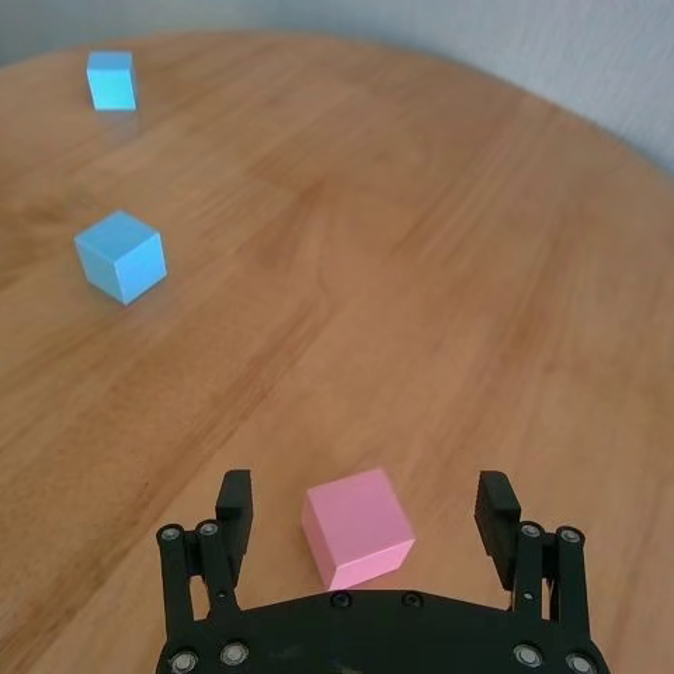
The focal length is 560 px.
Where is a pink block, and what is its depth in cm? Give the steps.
Pixel: (360, 528)
Edges: (339, 479), (375, 577)
Apparent size = √((375 - 339)² + (577 - 479)²) = 104 px
Actual size ≈ 3.7 cm
Distance = focal length × actual size / apparent size = 560 × 3.7 / 104 = 19.9 cm
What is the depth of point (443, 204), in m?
0.380
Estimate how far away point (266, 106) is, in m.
0.447
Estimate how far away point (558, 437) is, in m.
0.263
